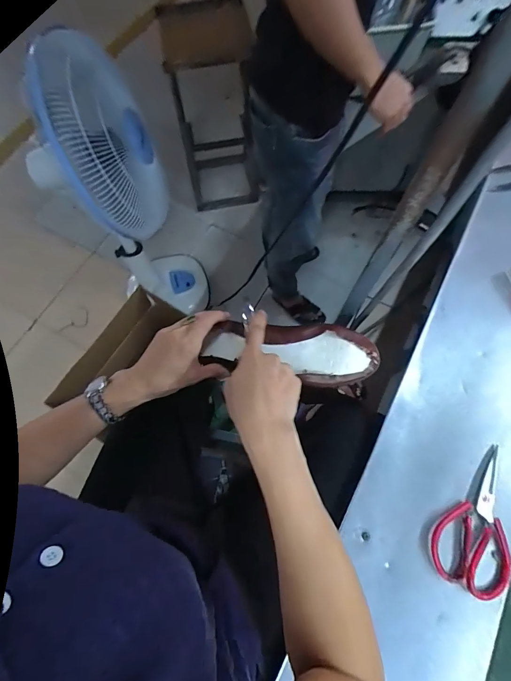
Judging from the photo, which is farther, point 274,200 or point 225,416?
point 225,416

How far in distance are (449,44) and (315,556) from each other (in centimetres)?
118.6

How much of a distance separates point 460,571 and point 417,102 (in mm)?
1322

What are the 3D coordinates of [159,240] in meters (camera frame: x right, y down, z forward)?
(-0.435, -0.454, 1.534)

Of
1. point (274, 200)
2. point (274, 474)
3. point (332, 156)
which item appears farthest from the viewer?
point (274, 200)

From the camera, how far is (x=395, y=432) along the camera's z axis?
534mm

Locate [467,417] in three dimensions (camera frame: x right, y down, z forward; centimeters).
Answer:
(34.4, 12.5, 54.8)

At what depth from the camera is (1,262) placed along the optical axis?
158.4 cm

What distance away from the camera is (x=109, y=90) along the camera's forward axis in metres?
0.776

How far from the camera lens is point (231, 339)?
459 mm

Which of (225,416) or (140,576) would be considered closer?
(140,576)

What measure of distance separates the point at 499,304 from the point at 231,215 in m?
1.272

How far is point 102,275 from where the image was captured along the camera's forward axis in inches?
60.08

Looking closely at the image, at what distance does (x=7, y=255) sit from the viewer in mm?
1595

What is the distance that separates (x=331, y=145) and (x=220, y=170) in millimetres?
1150

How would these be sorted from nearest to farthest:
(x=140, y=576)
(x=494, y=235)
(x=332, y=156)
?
(x=140, y=576) < (x=494, y=235) < (x=332, y=156)

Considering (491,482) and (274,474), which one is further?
(491,482)

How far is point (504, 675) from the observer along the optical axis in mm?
447

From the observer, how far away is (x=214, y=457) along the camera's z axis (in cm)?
64.5

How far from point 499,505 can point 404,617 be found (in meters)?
0.208

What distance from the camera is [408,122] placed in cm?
120.5

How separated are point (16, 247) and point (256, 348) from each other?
173.6 cm

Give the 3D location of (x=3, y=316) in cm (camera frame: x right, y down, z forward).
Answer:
(-110.3, -10.6, 147.8)
